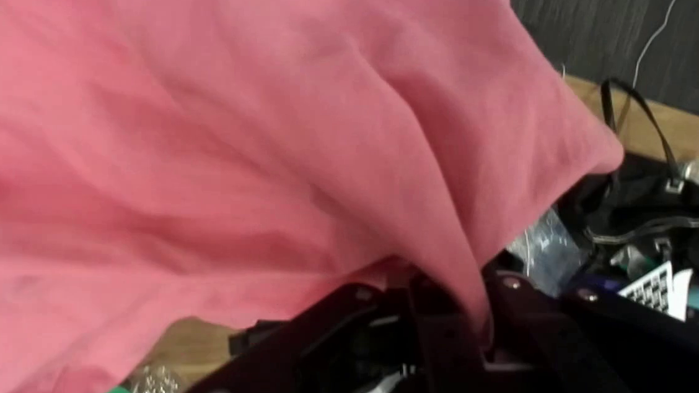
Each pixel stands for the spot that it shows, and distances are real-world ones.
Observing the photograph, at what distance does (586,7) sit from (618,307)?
1.978m

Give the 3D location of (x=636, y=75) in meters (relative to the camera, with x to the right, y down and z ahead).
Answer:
(1.223, -0.519, 1.918)

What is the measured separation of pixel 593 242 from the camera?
2.650 feet

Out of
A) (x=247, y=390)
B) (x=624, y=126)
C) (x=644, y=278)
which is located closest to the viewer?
(x=247, y=390)

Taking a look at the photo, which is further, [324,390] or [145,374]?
[145,374]

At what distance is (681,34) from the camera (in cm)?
196.3

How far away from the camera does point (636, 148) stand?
878mm

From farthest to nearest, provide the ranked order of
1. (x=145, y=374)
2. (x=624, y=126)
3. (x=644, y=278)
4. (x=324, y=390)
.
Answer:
(x=624, y=126) → (x=644, y=278) → (x=145, y=374) → (x=324, y=390)

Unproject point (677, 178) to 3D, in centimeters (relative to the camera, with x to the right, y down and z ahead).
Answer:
(63.4, -3.5, 86.6)

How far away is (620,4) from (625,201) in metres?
1.371

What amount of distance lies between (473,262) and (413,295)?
2.0 cm

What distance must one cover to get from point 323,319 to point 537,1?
6.041ft

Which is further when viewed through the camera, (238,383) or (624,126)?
(624,126)

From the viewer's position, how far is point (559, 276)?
79.2 centimetres

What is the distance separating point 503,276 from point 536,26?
179.6 cm

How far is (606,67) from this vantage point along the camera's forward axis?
1.849 metres

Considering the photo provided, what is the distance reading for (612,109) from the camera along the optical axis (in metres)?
0.831

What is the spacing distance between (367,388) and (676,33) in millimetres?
2434

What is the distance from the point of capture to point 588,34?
69.67 inches

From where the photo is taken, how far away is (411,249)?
0.430 feet

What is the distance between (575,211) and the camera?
799 millimetres

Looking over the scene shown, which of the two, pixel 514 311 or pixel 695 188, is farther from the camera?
pixel 695 188

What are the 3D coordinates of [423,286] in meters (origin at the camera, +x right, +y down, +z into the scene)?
(0.021, 0.025, 0.125)
